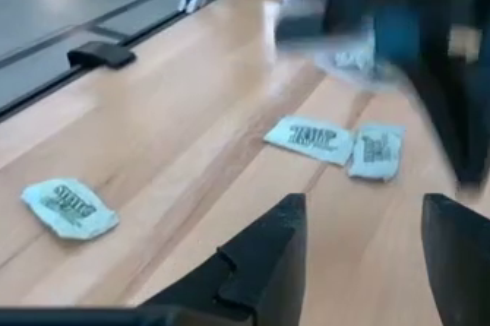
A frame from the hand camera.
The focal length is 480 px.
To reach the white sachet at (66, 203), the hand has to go left.
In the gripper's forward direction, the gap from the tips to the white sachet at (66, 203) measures 0.142 m.
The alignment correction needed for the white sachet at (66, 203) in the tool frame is 0.154 m to the left and 0.078 m down.
